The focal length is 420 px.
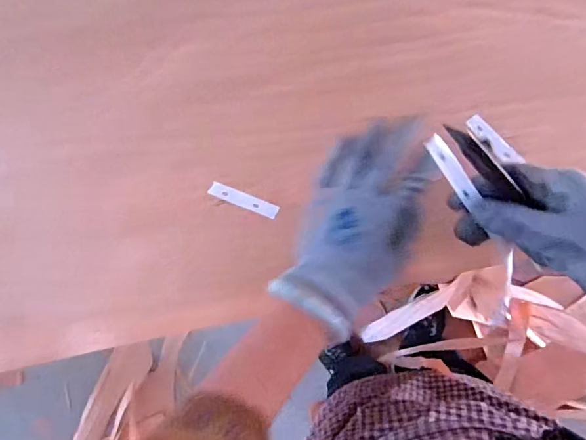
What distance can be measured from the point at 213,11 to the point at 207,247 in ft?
0.780

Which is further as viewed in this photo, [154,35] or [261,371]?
[154,35]

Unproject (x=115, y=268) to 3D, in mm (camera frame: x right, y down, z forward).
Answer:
(-178, 49, 426)

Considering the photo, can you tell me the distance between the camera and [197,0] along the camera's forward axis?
1.415 ft

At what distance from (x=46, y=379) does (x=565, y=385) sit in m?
1.412

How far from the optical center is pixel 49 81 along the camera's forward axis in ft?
1.488

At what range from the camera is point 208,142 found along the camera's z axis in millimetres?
422

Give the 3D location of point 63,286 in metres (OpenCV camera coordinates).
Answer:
(-0.236, 0.068, 0.437)

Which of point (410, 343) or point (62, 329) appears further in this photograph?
point (410, 343)

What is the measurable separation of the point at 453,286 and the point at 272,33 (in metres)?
0.837

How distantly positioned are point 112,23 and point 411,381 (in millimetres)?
628

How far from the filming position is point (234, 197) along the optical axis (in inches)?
16.11

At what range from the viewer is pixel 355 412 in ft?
1.829

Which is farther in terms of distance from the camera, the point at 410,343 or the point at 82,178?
the point at 410,343

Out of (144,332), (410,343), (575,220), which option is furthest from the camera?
(410,343)

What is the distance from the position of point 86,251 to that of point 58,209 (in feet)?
0.179

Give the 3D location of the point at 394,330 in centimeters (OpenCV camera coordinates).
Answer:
(26.2, 28.5, 109.2)

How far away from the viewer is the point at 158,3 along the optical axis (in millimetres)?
440

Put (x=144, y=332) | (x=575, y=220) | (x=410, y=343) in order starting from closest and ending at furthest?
(x=575, y=220)
(x=144, y=332)
(x=410, y=343)

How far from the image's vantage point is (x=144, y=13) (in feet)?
1.451

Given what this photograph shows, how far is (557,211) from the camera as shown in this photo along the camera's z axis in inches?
10.89

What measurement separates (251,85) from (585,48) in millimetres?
311

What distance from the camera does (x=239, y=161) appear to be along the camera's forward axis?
0.416 m
